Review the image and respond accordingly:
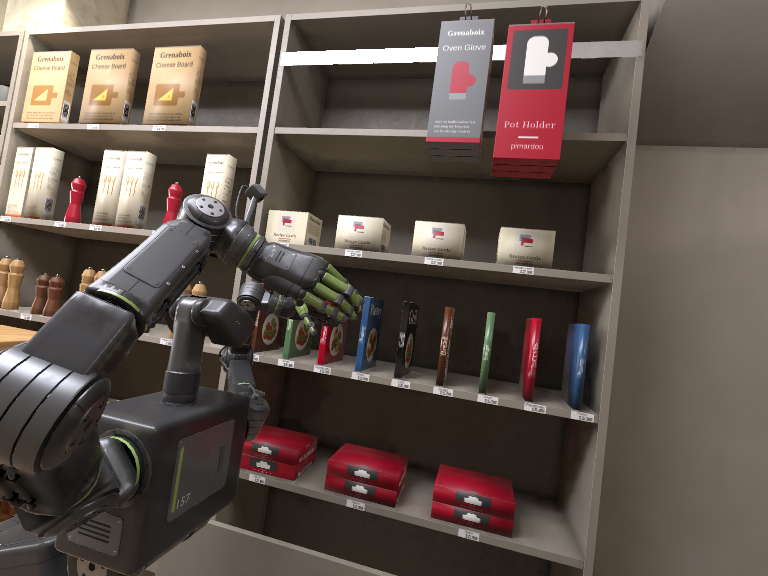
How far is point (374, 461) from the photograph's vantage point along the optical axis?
1.325m

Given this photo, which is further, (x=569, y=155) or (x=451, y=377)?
(x=451, y=377)

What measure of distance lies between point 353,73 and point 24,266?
1685mm

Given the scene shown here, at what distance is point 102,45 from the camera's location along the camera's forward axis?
1763 mm

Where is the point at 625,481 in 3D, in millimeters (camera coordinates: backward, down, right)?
(-1405, 696, 869)

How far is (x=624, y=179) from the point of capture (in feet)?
3.717

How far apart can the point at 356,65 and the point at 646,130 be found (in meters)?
1.166

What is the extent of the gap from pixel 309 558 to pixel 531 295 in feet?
3.725

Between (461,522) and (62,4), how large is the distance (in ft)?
8.996

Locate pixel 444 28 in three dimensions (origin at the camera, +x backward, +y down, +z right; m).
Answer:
(-1.128, -0.749, 0.175)

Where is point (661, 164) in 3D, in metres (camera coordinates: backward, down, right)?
(-1.463, -0.462, 1.039)

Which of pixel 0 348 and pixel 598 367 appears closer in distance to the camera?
pixel 598 367

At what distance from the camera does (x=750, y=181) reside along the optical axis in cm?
139.2

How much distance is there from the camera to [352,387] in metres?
1.653

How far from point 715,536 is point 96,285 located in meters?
1.899

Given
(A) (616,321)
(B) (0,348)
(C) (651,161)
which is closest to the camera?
(A) (616,321)

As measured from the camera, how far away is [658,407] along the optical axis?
1.400 meters

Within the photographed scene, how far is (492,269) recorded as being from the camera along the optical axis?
1.203 meters

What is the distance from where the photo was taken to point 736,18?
115.1cm

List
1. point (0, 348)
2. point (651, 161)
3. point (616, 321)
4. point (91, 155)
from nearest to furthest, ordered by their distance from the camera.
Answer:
1. point (616, 321)
2. point (0, 348)
3. point (651, 161)
4. point (91, 155)

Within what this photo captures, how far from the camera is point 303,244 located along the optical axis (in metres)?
1.376

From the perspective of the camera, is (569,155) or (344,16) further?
(344,16)

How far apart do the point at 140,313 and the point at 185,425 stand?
0.381m
